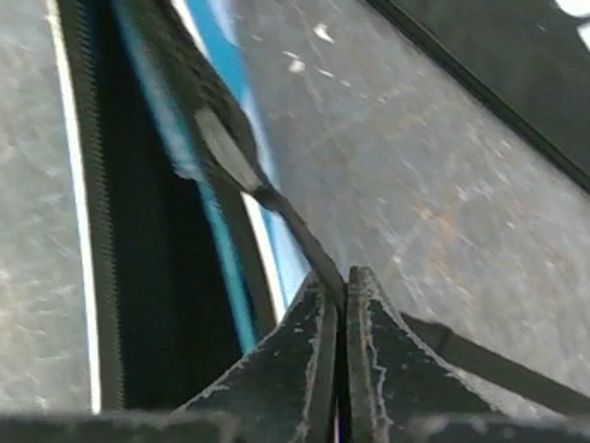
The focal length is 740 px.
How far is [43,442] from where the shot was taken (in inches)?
1.39

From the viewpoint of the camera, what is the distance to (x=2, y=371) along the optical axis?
1.277ft

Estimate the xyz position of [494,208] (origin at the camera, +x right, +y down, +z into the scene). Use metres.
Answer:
(0.125, -0.008, 0.455)

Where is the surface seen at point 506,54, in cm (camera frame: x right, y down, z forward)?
(12.7, -10.0, 43.0)

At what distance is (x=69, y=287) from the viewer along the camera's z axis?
395 millimetres

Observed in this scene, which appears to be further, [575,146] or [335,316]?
[575,146]

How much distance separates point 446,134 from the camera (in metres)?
0.444

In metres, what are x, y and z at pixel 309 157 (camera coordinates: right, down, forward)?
(0.009, -0.037, 0.423)

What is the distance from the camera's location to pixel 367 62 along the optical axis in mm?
428

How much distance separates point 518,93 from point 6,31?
11.33 inches

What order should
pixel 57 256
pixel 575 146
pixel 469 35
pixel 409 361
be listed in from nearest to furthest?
pixel 409 361
pixel 57 256
pixel 469 35
pixel 575 146

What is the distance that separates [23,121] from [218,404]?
33.4 cm

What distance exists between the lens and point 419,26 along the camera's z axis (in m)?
0.422

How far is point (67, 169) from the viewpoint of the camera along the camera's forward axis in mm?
391

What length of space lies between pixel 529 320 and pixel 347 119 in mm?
175

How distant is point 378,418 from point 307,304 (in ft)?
0.139

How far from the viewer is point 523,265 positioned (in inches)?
18.21

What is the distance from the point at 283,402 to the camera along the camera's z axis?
0.269 feet

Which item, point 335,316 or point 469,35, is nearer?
point 335,316

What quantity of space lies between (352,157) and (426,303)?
10.0 centimetres

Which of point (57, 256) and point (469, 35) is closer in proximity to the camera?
point (57, 256)

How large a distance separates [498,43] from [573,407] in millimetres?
242

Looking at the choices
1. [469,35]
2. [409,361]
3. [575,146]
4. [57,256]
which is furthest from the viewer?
[575,146]
